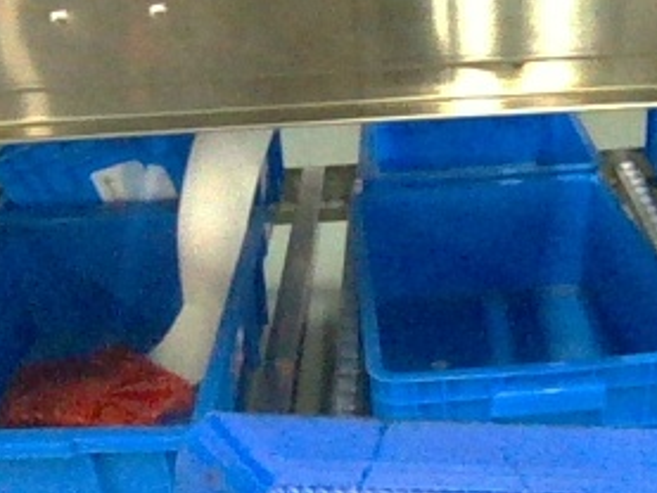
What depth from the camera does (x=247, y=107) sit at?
0.59 metres

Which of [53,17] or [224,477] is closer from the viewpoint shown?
[224,477]

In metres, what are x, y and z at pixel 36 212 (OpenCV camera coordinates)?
(-0.390, -0.045, 1.298)

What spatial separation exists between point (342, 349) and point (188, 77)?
2.250 ft

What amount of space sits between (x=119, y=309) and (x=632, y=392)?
71.4cm

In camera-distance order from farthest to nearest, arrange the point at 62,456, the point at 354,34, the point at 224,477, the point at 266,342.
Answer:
the point at 266,342 → the point at 62,456 → the point at 354,34 → the point at 224,477

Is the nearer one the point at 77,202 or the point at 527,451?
the point at 527,451

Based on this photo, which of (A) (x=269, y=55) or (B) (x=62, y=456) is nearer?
(A) (x=269, y=55)

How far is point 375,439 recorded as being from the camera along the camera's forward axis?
0.226 feet

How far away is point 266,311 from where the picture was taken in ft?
4.22

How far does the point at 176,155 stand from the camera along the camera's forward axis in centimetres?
127.2

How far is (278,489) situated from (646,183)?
1631 millimetres

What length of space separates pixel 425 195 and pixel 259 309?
258mm

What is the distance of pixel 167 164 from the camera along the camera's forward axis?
1287 mm

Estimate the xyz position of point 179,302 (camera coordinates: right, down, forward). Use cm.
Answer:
(-20.2, 7.6, 129.9)

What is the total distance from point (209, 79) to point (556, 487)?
1.780ft

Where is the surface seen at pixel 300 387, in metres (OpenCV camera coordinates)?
(-0.036, 0.177, 1.190)

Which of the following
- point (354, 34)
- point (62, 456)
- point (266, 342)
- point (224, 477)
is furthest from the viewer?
point (266, 342)

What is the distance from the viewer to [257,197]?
1209 mm

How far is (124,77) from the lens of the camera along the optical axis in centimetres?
59.1

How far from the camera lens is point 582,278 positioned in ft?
4.19

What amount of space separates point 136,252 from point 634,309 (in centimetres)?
63.7

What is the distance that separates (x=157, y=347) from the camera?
1.25 meters
